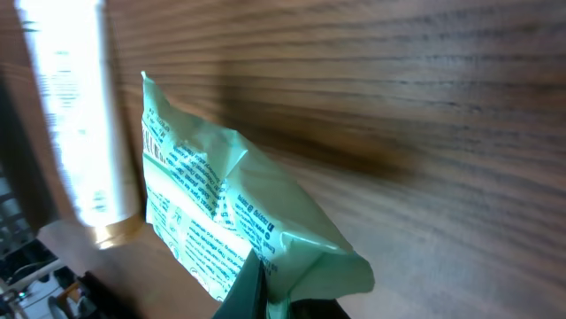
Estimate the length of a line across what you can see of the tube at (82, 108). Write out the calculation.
True size ≈ 5.9 cm
Opposite edges: (47, 118), (116, 100)
Size in the image = sqrt((116 - 47)^2 + (118 - 100)^2) = 71 px
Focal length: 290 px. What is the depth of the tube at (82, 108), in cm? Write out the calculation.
Depth = focal length * true size / size in the image = 290 * 5.9 / 71 = 24.1 cm
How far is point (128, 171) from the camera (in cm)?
25.9
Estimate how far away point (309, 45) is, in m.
0.132
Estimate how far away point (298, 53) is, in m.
0.137
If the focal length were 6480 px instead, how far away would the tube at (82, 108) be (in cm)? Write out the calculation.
Depth = focal length * true size / size in the image = 6480 * 5.9 / 71 = 538.5 cm
